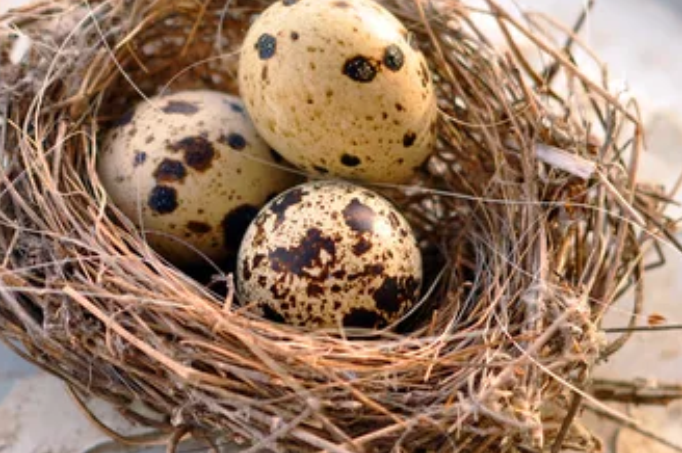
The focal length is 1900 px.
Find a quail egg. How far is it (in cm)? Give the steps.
Pixel: (190, 173)
Edges: (109, 127), (256, 210)
Size in the image = sqrt((256 - 109)^2 + (210 - 127)^2) = 169 px
Actual size ≈ 2.8 cm
Depth = focal length * actual size / size in the image = 1900 * 2.8 / 169 = 31.5 cm
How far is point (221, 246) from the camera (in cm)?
31.7
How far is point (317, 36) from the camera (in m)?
0.298
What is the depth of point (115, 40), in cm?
32.3
